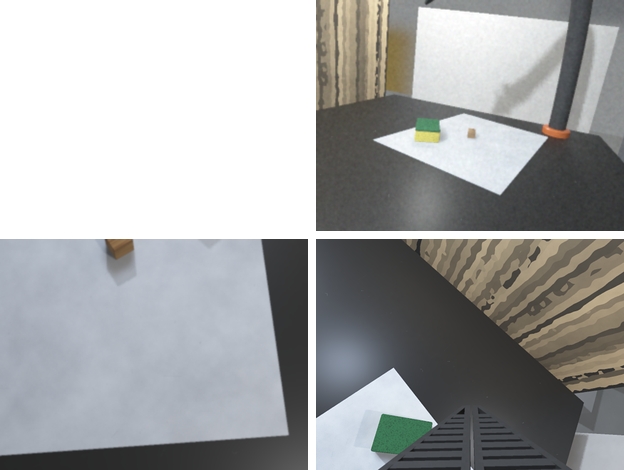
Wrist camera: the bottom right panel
- which one is more distant the sponge at (398, 433) or pixel (389, 288)
Options: pixel (389, 288) | the sponge at (398, 433)
- pixel (389, 288)
- How far is pixel (618, 380) from me, looking through this camera?
Options: 21.0 inches | 40.6 inches
- 21.0 inches
- what is distance of pixel (566, 403) to the camera
Options: 22.4 inches | 11.1 inches
- 22.4 inches
- I'd like the distance from the camera to pixel (367, 239).
Options: 88.6 inches | 18.4 inches | 40.3 inches
- 18.4 inches
- Between pixel (323, 241) and pixel (619, 375), which is nearer the lens?
Options: pixel (619, 375) | pixel (323, 241)
- pixel (323, 241)
